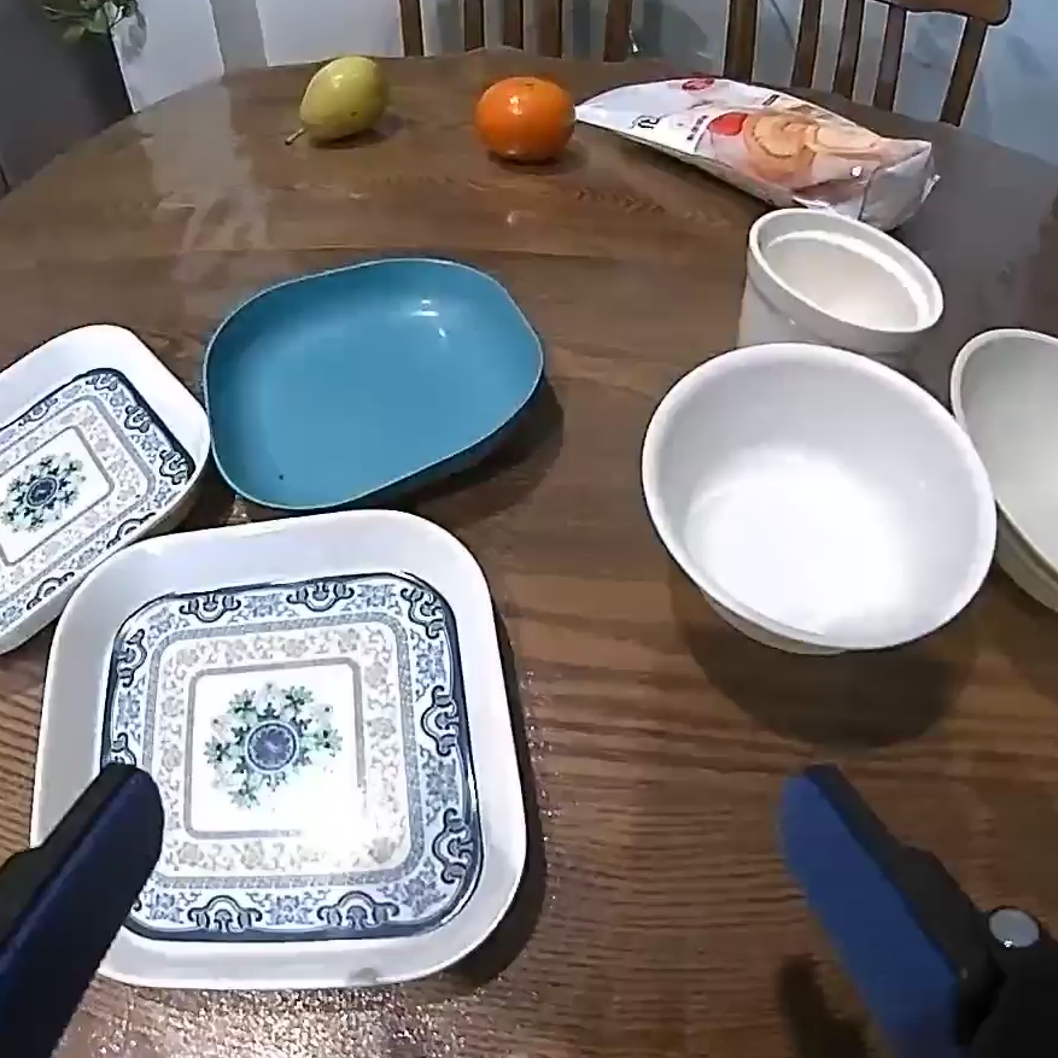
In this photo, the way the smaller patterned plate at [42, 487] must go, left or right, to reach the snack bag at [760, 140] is right.
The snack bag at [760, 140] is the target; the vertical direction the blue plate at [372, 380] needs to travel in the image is up.
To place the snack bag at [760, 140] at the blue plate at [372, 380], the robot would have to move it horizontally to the left in the image.
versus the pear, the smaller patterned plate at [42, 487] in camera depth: closer
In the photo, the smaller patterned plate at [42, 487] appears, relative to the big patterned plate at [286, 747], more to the left.
